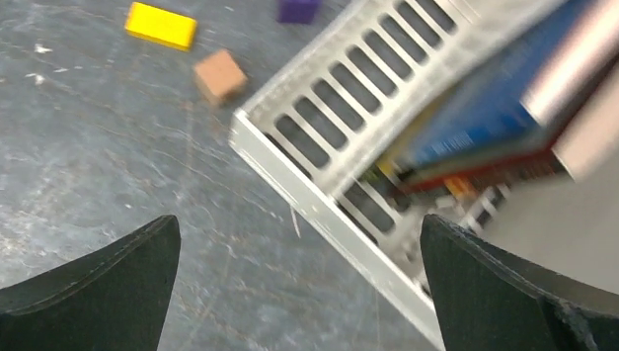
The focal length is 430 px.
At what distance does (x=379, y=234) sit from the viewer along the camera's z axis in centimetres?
37.1

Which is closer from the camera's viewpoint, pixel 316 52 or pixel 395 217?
pixel 316 52

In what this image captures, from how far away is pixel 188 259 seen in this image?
33.6 cm

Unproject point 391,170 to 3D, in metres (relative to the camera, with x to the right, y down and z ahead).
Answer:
(0.059, -0.004, 0.306)

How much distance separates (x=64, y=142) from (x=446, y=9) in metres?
0.36

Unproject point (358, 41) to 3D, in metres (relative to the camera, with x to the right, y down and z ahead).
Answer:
(0.045, -0.123, 0.390)

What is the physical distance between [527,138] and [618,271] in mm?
119

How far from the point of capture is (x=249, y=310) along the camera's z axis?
34.0cm

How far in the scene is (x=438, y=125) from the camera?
0.862ft

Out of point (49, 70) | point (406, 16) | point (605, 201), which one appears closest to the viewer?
point (605, 201)

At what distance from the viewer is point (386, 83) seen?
393 mm

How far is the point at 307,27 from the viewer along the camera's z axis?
388 mm

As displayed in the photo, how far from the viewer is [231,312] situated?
337 millimetres

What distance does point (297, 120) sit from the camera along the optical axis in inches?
14.51

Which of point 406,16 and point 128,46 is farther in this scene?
point 406,16

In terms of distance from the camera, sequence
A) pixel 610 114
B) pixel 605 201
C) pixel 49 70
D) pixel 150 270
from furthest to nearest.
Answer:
1. pixel 49 70
2. pixel 605 201
3. pixel 610 114
4. pixel 150 270

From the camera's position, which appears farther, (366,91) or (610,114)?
(366,91)

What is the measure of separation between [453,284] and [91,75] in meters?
0.33

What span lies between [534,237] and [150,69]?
1.088 ft

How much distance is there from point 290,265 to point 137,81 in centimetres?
19.7

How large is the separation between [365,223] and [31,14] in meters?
0.32

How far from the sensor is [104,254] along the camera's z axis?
0.337ft

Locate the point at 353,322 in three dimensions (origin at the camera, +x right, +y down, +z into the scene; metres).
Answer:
(0.037, 0.123, 0.358)
